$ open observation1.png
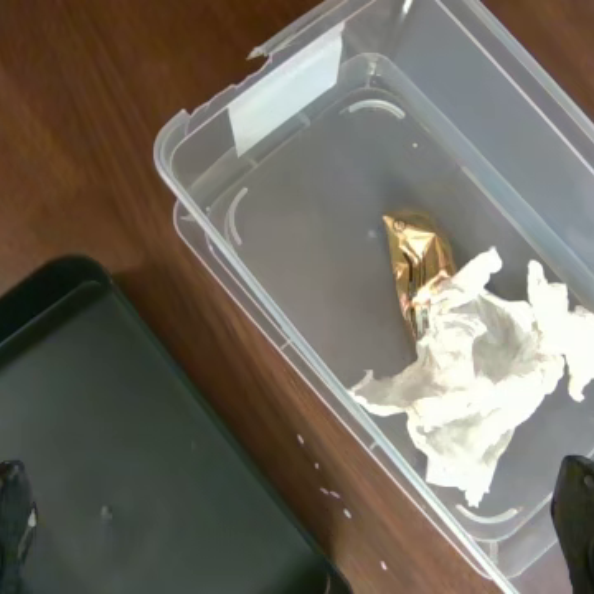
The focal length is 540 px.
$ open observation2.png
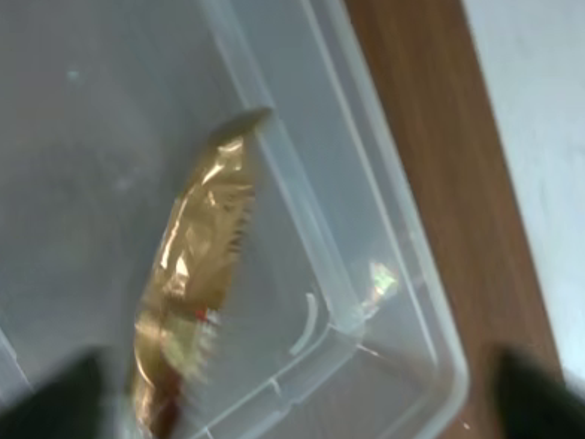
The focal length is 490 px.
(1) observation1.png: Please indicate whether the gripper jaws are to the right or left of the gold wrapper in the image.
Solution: Left
